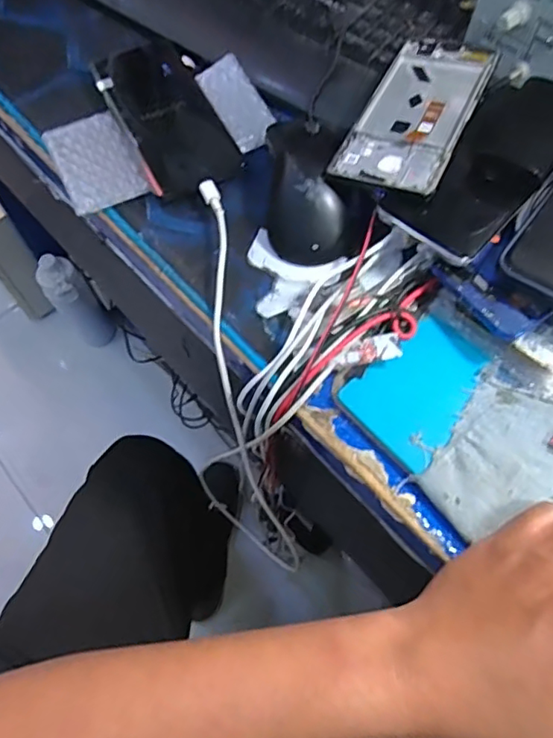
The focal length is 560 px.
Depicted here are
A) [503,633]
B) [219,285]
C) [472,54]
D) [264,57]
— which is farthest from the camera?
[264,57]

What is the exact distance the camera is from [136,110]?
450 mm

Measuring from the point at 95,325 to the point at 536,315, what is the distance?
1.014 metres

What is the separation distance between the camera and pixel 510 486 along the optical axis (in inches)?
12.62

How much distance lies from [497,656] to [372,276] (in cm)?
24.1

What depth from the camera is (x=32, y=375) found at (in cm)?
135.8

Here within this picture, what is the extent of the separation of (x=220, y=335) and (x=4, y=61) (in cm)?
35.0

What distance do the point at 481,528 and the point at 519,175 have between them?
0.221 metres

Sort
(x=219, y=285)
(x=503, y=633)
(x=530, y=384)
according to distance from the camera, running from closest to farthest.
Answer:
(x=503, y=633), (x=530, y=384), (x=219, y=285)

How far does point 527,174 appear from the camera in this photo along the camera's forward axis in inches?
13.97

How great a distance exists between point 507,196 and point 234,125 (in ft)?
0.718

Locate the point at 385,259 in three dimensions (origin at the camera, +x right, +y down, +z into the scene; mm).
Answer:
(77, -77, 396)

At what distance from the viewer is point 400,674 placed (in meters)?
0.254

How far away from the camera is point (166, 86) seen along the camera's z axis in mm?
461

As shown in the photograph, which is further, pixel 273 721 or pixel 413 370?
pixel 413 370

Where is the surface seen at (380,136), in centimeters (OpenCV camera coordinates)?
(7.3, -16.4, 39.4)

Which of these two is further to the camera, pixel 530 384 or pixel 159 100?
pixel 159 100

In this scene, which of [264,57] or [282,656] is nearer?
[282,656]

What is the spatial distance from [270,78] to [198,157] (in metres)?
0.098

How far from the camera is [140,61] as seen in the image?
47.7 centimetres

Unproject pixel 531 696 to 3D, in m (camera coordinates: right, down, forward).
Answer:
(0.110, 0.142, 0.241)

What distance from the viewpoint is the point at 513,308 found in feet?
1.116

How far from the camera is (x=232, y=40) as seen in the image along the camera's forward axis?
47.6 centimetres
